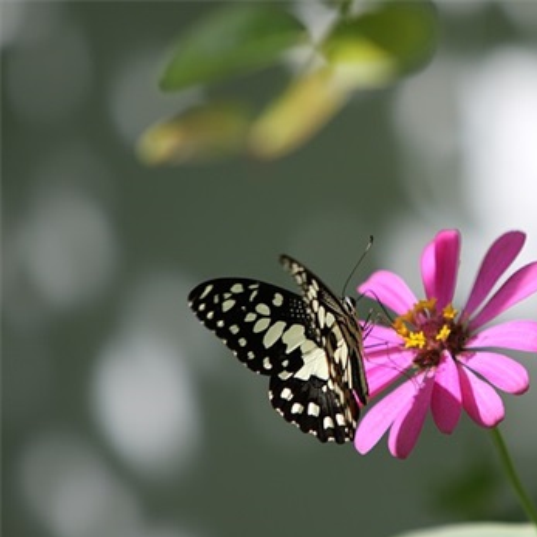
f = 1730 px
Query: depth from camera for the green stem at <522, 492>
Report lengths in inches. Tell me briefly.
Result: The depth of the green stem at <522, 492> is 15.6 inches.
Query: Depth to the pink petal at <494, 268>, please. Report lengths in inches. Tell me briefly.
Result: The pink petal at <494, 268> appears at a camera distance of 16.2 inches.
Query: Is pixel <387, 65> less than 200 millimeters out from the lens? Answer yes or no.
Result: No.
